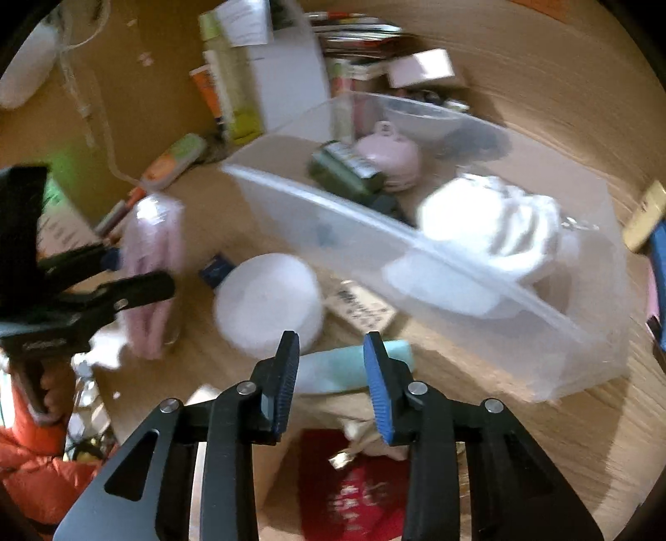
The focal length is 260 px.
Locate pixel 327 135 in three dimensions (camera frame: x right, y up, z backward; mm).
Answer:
(-2, 133, -217)

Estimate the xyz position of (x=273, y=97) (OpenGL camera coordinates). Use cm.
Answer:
(-7.3, 23.5, -27.3)

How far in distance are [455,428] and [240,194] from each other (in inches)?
10.67

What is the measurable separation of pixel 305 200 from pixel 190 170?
29.0cm

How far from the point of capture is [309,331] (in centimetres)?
13.8

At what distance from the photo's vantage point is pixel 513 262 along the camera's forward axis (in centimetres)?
8.0

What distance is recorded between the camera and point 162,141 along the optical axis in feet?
0.951

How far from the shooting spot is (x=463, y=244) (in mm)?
87

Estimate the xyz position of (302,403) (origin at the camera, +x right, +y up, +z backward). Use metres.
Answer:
(-0.016, -0.074, -0.135)

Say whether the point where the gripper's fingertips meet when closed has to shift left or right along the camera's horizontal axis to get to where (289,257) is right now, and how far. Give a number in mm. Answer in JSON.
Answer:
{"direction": "left", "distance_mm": 25}

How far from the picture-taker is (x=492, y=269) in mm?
82

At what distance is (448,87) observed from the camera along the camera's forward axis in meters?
0.210

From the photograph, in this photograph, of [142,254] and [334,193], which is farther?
[334,193]

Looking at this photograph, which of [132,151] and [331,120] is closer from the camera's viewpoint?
[331,120]

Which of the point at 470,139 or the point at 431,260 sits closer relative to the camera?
the point at 431,260

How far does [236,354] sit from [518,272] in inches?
6.49

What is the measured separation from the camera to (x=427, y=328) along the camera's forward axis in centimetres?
15.0

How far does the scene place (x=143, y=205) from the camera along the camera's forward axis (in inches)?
4.97

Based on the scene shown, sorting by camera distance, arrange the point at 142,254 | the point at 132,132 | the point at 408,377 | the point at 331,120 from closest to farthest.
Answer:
the point at 408,377
the point at 142,254
the point at 331,120
the point at 132,132

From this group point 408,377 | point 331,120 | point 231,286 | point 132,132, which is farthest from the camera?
point 132,132

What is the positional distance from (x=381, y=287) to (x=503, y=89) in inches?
11.28

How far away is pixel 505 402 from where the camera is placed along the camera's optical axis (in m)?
0.115

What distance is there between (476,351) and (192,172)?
39.1 centimetres

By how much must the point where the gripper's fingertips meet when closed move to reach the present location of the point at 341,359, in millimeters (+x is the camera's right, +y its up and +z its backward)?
(5, -8, -3)

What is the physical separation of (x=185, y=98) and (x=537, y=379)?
20.12 inches

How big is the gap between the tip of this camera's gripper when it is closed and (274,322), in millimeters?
34

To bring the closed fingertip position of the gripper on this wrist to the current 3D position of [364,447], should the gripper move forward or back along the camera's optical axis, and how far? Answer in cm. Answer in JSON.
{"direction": "back", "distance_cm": 2.7}
